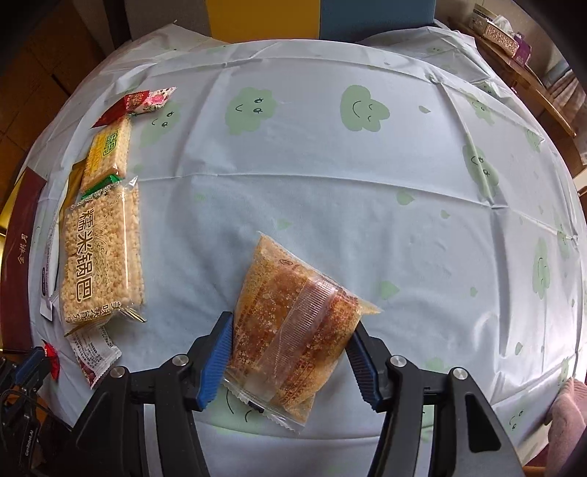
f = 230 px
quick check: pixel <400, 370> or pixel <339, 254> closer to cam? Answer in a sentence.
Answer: Of pixel <400, 370> and pixel <339, 254>, the lower depth value goes to pixel <400, 370>.
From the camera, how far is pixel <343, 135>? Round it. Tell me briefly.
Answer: The camera is separated from pixel <343, 135> by 6 inches.
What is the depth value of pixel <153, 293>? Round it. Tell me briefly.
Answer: The range from the camera to pixel <153, 293> is 5 inches.
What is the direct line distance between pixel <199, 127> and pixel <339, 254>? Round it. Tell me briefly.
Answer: The 3D distance between pixel <199, 127> and pixel <339, 254> comes to 6 inches.
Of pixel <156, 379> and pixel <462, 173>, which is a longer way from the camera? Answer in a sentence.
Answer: In terms of distance to the camera, between pixel <156, 379> and pixel <462, 173> the larger belongs to pixel <462, 173>.
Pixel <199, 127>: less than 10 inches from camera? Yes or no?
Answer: Yes.
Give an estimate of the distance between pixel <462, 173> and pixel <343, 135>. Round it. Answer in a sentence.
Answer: Measured in 3D, the distance from pixel <462, 173> to pixel <343, 135> is 4 inches.
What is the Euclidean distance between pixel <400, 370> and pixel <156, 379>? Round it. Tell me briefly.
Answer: The Euclidean distance from pixel <400, 370> to pixel <156, 379> measures 3 inches.
